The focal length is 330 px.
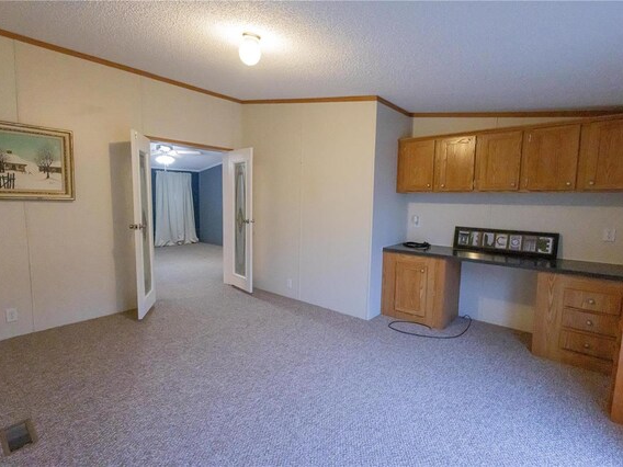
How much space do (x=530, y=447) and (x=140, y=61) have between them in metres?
4.31

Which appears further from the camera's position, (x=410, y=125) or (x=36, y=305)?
(x=410, y=125)

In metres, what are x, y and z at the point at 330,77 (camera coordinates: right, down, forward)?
(0.18, -1.50, 3.18)

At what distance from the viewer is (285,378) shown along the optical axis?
252 centimetres

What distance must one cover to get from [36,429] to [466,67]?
12.5ft

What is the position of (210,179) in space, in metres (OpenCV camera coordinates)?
(-2.96, -1.59, 9.66)

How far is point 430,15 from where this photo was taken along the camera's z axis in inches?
78.1

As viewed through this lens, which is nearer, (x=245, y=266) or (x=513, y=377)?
(x=513, y=377)

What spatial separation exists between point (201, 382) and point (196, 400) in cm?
23

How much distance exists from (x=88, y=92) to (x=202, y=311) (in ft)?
8.46

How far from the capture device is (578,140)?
2968 millimetres

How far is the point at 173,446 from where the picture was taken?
5.96 ft

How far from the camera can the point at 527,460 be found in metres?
1.79

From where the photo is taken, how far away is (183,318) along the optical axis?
3.68 m

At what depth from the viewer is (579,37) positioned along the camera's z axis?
207 centimetres

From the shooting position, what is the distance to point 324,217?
4040 mm

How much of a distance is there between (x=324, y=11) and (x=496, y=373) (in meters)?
2.94

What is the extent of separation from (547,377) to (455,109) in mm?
2796

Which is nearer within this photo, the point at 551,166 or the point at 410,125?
the point at 551,166

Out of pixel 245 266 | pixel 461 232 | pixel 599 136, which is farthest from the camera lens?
pixel 245 266

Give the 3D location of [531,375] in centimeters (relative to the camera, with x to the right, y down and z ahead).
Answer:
(176, 113, 267)

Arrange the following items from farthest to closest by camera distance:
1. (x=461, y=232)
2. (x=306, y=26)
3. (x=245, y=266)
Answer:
(x=245, y=266)
(x=461, y=232)
(x=306, y=26)

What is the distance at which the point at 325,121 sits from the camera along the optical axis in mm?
3929
